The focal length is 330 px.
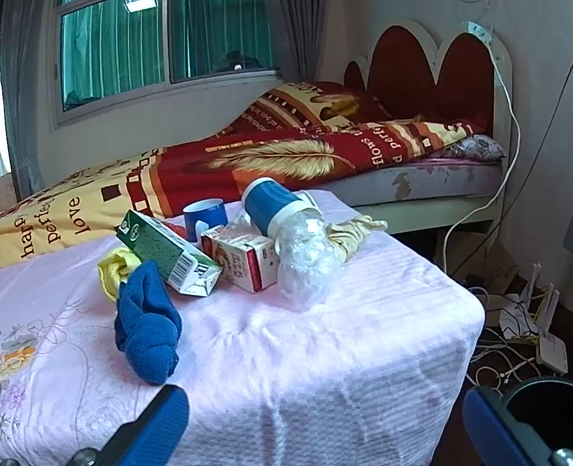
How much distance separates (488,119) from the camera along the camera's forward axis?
0.938 meters

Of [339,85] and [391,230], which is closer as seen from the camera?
[391,230]

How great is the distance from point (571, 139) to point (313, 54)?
1745 mm

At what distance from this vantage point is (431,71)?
119.7 cm

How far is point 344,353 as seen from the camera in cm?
24.0

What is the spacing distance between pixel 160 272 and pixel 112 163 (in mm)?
1555

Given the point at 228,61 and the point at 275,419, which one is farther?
the point at 228,61

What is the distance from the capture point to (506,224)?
39.50 inches

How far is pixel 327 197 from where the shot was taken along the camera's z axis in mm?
668

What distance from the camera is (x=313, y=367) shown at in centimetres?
23.3

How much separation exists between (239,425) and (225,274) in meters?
0.187

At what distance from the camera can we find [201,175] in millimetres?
727

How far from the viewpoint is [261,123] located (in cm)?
169.9

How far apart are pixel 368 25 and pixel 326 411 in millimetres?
2086

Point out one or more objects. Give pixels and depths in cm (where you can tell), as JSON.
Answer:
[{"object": "crumpled clear plastic bag", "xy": [306, 263]}, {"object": "blue paper cup", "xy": [274, 208], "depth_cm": 35.6}, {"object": "pink sheet", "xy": [278, 357], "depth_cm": 24.3}, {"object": "green carton", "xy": [167, 254], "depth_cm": 32.1}, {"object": "rolled blue cloth", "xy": [148, 322], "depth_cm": 23.5}, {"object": "blue mug", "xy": [206, 215], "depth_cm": 50.6}]

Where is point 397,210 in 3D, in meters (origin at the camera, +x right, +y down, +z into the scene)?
(0.310, -0.070, 0.892)

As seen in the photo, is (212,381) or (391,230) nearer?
(212,381)

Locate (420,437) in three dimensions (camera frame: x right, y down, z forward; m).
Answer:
(0.148, 0.225, 0.290)
